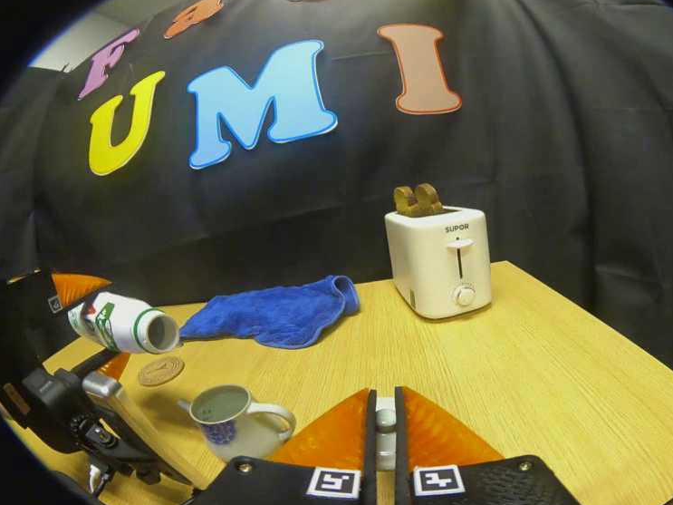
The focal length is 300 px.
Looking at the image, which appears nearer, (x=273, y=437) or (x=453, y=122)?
(x=273, y=437)

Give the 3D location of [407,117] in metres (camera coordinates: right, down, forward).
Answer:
(0.150, -0.355, 0.586)

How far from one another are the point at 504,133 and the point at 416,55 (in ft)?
1.02

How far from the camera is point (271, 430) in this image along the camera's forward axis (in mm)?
196

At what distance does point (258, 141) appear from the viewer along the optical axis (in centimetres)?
62.3

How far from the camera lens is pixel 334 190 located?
636mm

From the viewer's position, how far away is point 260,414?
0.19 meters

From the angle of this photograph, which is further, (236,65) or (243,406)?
(236,65)

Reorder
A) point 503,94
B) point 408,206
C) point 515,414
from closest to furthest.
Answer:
point 515,414, point 408,206, point 503,94

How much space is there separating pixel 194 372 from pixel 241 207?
434 mm

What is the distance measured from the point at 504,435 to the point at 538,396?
6.0 centimetres

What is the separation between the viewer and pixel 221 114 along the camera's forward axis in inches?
24.29

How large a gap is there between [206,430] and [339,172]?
23.13 inches

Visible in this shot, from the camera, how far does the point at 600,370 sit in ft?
0.56

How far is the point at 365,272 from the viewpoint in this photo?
0.68 metres

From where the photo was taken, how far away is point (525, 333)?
0.29 m

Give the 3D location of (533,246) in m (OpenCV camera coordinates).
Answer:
(0.441, -0.022, 0.543)
